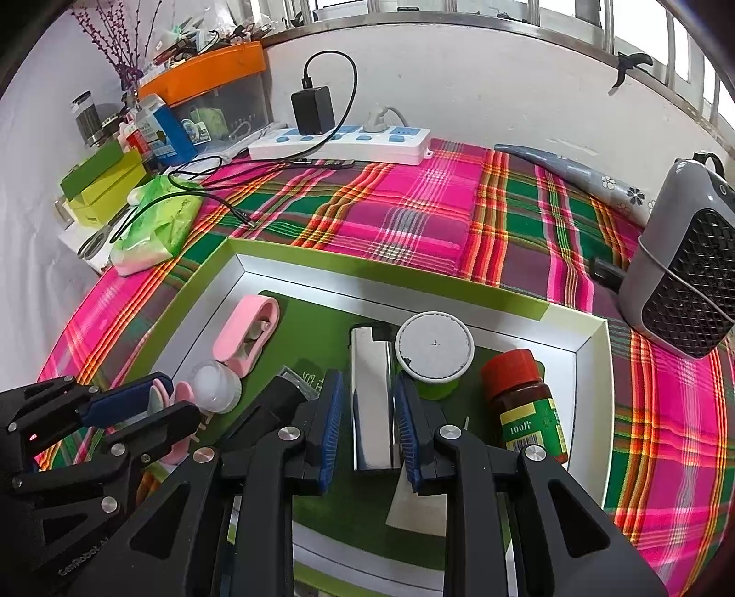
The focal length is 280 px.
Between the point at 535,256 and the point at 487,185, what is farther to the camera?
the point at 487,185

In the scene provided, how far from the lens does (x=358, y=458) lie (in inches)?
4.44

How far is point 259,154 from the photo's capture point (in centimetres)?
34.9

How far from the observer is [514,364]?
110 mm

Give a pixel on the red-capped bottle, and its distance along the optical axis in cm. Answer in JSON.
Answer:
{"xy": [524, 397], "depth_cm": 9.9}

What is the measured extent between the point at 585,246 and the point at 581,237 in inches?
0.51

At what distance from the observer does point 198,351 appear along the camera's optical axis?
0.537 feet

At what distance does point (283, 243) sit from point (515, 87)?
0.459 metres

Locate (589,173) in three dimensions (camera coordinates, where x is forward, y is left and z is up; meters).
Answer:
(0.228, -0.266, 0.160)

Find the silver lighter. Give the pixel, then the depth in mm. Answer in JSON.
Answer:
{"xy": [371, 391], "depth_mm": 130}

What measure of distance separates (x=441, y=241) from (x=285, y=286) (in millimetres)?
117

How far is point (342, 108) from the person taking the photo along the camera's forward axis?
0.471m

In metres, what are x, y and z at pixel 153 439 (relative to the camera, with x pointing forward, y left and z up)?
(0.086, 0.092, -0.057)

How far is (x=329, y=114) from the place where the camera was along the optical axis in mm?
319

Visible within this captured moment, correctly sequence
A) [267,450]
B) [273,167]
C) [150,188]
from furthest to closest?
[273,167], [150,188], [267,450]

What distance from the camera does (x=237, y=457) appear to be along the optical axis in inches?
2.74

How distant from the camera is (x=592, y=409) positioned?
0.324ft

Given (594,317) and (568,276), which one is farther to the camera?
(568,276)

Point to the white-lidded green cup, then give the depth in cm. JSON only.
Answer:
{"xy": [434, 356], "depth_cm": 11.3}

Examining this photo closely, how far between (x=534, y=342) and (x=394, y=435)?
3.80 inches
